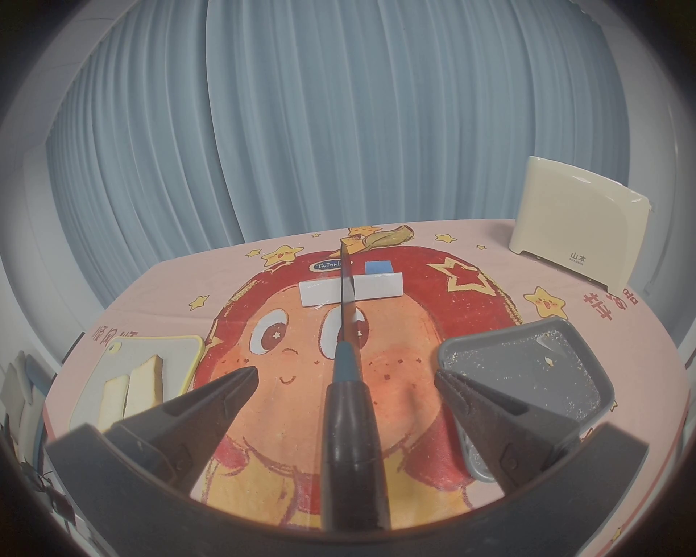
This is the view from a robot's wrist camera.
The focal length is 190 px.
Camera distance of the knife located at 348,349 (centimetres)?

roughly 9.3 cm

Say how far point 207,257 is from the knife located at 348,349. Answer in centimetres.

roughly 47.1 cm

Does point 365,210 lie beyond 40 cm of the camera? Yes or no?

yes

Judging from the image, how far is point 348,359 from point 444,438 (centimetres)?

roughly 8.9 cm

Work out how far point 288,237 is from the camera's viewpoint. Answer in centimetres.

roughly 41.3 cm

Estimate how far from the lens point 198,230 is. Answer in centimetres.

roughly 90.0 cm

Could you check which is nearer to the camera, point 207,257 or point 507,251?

point 507,251

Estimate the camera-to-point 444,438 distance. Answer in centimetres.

roughly 8.9 cm

